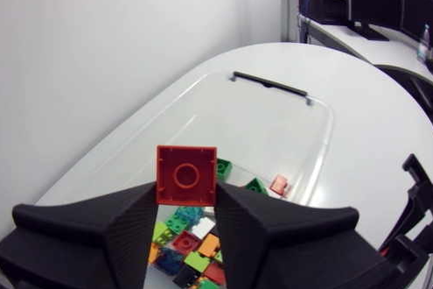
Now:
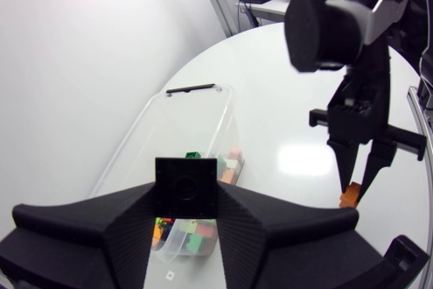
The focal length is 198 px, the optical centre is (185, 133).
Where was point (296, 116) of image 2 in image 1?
[348, 161]
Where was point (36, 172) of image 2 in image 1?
[15, 114]
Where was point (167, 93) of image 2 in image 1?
[233, 76]
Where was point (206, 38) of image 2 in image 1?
[256, 33]
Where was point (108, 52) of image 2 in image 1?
[156, 1]
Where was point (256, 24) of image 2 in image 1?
[305, 40]
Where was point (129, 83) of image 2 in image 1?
[164, 45]
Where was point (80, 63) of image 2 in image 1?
out of view
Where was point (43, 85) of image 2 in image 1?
[62, 8]
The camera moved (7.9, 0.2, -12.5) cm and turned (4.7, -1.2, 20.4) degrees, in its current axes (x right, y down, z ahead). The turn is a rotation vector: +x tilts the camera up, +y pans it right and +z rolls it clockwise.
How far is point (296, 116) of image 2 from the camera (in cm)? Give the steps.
Same point in image 1: (348, 161)
Lens distortion: too large to triangulate
Depth by eye ≈ 41.8 cm
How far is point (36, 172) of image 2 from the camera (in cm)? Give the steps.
Same point in image 1: (15, 114)
Lens distortion: too large to triangulate
Depth by eye ≈ 43.4 cm
